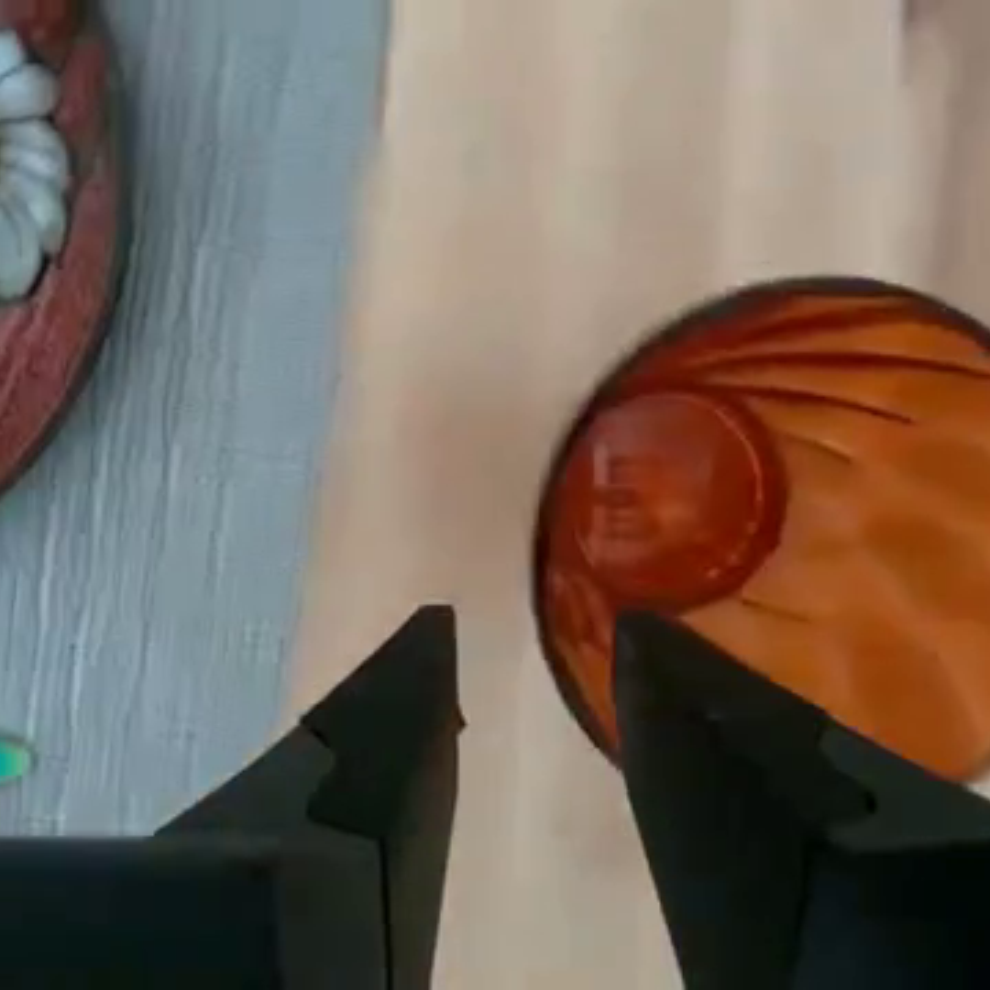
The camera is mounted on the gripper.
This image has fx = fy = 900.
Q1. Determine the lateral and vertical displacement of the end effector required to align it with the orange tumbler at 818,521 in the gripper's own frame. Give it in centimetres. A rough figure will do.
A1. Right 9 cm, then down 4 cm.

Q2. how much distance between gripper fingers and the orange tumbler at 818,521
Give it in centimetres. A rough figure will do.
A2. 16 cm.

